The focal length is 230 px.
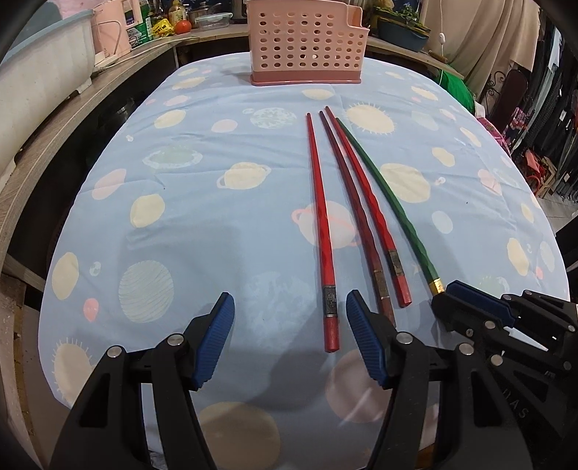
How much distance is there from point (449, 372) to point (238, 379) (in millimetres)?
107

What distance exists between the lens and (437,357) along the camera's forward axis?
0.064 m

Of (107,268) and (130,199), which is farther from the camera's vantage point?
(130,199)

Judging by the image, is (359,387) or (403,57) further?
(403,57)

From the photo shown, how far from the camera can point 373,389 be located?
0.104 meters

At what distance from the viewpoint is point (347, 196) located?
17.6 centimetres

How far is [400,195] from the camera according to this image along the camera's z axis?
0.588ft

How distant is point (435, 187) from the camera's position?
0.188 meters

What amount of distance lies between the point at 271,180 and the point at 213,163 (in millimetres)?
59

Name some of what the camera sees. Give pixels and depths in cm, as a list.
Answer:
- red chopstick (323,236): 15.4 cm

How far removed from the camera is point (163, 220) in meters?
0.159

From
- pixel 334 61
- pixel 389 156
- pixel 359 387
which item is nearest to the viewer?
pixel 359 387

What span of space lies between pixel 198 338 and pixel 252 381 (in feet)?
0.175

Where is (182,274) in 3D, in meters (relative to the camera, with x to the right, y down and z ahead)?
(-0.071, 0.027, 0.138)

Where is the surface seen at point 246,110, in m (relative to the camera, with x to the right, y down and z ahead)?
(-0.052, -0.151, 0.242)

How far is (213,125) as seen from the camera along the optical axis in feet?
0.739

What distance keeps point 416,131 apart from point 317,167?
0.554 feet

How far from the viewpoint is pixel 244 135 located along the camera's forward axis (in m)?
0.214
